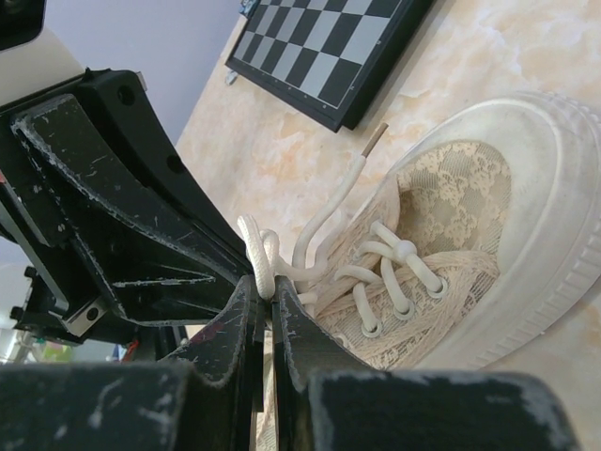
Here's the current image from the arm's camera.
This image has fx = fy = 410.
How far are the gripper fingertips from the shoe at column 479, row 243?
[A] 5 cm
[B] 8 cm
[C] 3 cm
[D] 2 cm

[B]

